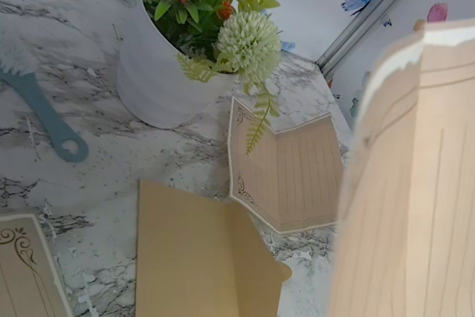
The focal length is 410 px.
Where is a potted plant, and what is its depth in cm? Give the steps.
Position in the image: (203, 40)
Opposite edges: (129, 14), (278, 35)
Size in pixels = √((278 - 129)² + (35 - 14)²) = 150 px
Physical size ≈ 15.2 cm
Distance = focal length · physical size / size in pixels = 410 · 15.2 / 150 = 41.5 cm
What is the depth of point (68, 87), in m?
0.439
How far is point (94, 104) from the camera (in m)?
0.451
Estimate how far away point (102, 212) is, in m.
0.394
